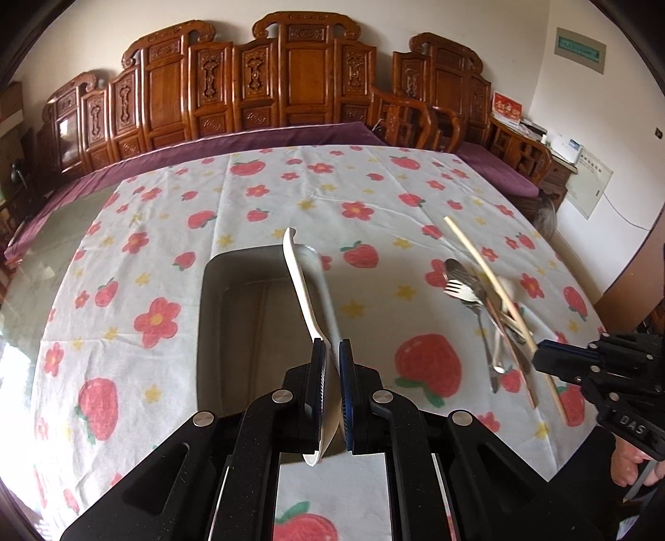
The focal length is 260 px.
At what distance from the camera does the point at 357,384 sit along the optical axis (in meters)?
0.087

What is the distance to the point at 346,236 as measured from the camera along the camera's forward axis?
36.8 centimetres

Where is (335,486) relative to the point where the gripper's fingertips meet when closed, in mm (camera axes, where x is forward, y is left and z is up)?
(38, -3, -139)

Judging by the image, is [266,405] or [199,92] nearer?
[266,405]

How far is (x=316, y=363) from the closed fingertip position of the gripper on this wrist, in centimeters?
3.1

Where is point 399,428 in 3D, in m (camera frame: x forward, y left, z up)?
(0.065, -0.020, -0.043)

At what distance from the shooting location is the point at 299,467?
0.178 meters

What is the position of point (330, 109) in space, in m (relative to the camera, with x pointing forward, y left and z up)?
(1.049, 0.007, 0.851)

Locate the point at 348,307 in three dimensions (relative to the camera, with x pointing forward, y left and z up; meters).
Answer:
(0.291, -0.019, -0.028)

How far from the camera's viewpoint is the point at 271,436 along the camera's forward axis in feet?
0.206

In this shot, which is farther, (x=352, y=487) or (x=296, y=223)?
(x=296, y=223)

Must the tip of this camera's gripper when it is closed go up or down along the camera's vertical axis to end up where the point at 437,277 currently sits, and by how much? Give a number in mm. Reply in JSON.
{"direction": "up", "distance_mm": 43}

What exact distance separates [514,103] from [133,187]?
2.077 m

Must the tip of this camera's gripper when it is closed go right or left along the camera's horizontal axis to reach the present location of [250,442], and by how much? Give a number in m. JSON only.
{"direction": "left", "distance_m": 0.023}

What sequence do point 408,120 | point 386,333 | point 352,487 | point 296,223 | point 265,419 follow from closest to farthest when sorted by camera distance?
1. point 265,419
2. point 352,487
3. point 386,333
4. point 296,223
5. point 408,120

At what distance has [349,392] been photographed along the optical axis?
0.083 m

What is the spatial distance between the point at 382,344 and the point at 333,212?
9.37 inches

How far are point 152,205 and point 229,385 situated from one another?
0.411 meters

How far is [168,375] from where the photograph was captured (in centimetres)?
21.6

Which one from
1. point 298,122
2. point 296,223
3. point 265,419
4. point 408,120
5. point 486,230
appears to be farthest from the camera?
point 298,122

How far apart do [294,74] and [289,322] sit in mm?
1212

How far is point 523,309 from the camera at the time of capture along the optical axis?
1.006ft

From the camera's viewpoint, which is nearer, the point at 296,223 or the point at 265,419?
the point at 265,419

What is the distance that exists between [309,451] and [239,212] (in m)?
0.395

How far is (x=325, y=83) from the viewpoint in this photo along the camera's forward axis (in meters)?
0.956

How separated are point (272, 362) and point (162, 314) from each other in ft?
0.506

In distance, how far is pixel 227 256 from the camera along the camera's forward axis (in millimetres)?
259
